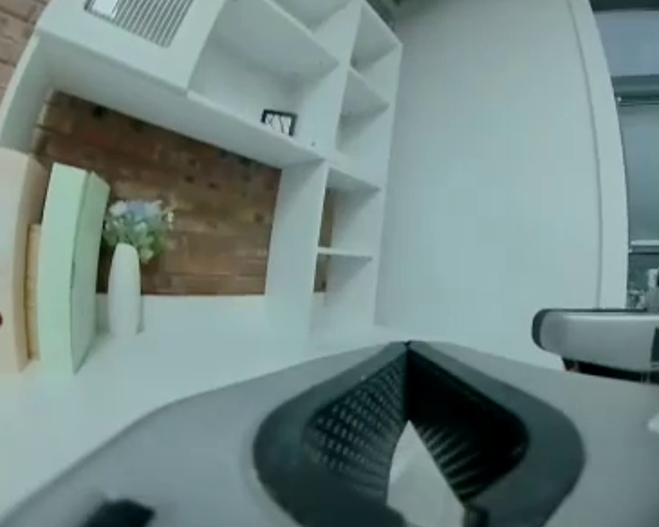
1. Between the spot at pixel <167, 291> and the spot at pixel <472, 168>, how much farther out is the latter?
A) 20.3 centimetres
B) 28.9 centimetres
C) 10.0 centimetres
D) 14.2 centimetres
A
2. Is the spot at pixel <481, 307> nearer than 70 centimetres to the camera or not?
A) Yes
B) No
B
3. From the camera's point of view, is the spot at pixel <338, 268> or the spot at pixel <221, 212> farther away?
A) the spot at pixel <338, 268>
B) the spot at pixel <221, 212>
A
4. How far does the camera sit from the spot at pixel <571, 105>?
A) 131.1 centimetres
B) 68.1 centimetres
B
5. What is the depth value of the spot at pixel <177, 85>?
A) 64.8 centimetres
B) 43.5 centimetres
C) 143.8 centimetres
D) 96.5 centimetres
B
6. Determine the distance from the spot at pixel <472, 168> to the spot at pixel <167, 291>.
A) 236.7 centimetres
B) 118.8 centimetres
B
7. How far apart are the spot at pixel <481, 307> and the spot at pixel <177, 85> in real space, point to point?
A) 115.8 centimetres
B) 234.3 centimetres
A
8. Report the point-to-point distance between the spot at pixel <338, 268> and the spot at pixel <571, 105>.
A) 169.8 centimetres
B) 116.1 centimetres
B
